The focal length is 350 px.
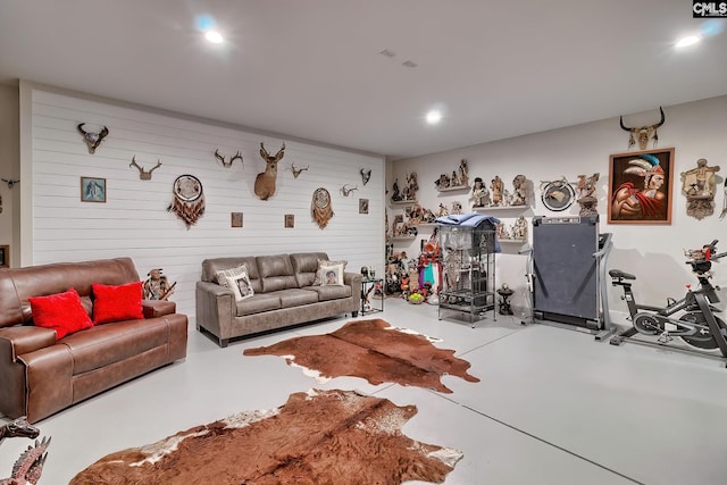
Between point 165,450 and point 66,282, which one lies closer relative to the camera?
point 165,450

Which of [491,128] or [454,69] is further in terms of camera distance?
[491,128]

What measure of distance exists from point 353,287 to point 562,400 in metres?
3.29

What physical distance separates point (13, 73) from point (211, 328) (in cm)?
337

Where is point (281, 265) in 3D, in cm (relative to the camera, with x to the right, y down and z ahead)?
(-129, 36, 554)

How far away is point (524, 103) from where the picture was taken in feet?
14.4

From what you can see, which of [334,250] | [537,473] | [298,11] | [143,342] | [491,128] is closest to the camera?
[537,473]

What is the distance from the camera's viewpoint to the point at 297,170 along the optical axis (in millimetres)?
6121

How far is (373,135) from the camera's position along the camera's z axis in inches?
235

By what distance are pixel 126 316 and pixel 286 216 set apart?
2.98 m

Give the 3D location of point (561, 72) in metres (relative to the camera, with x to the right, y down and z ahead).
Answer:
(1.96, -1.69, 3.49)

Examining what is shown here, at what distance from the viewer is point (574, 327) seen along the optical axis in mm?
4918

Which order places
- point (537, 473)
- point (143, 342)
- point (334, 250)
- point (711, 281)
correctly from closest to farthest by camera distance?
1. point (537, 473)
2. point (143, 342)
3. point (711, 281)
4. point (334, 250)

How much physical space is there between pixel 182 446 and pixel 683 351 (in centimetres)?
506

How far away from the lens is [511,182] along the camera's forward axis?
6.00m

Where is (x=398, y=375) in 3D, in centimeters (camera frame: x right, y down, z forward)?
(33, 127, 337)

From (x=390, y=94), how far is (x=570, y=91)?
203 centimetres

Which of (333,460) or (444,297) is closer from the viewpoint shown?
(333,460)

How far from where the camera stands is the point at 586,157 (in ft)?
17.0

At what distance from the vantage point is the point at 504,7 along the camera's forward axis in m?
2.48

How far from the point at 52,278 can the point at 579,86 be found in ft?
18.7

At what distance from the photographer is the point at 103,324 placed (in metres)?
3.38

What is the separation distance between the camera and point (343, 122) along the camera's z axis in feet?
17.1
